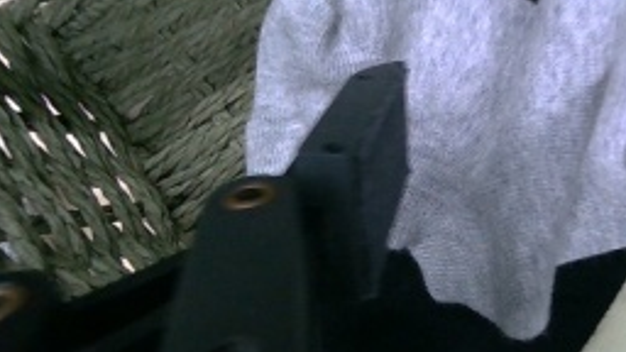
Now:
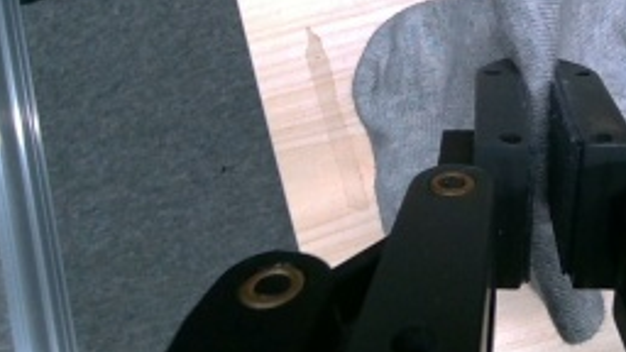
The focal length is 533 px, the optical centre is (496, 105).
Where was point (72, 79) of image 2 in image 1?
out of view
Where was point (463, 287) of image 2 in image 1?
on the gripper
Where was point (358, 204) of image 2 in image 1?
out of view
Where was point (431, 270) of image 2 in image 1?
on the gripper
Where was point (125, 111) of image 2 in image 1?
out of view
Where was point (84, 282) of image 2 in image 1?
out of view
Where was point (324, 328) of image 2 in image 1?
on the gripper
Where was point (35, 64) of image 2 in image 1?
out of view
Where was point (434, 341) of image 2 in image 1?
on the gripper
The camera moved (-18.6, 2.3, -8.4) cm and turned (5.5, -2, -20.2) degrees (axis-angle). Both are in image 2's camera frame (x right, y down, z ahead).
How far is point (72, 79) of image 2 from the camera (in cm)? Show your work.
In image 1: out of view, so can't triangulate
Depth ≈ 90.6 cm
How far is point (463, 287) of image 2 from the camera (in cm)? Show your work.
In image 1: it moves with the camera, so can't triangulate
Depth ≈ 5.8 cm
